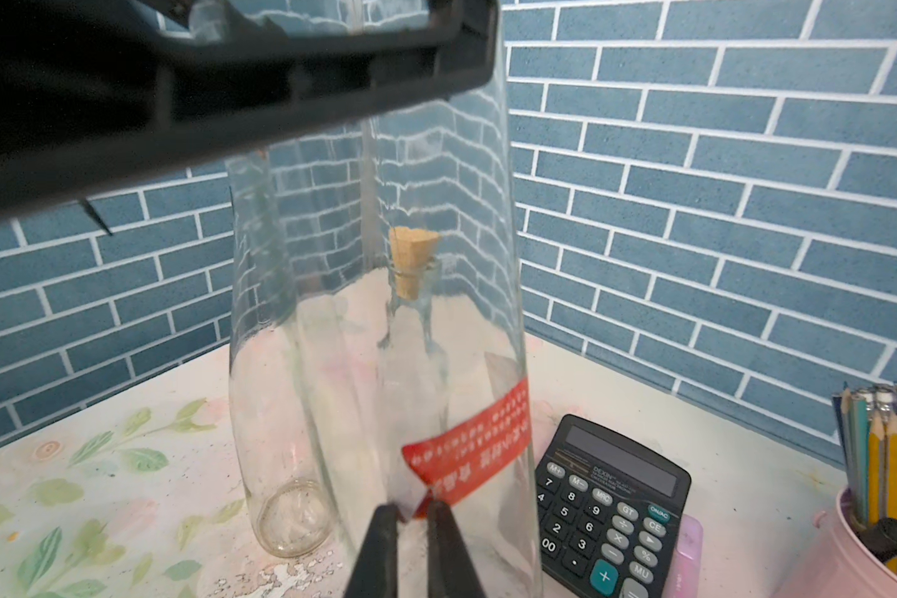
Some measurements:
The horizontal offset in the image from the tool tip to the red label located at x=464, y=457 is 1.4 centimeters to the right.
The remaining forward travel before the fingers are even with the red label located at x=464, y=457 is 0.7 centimeters.
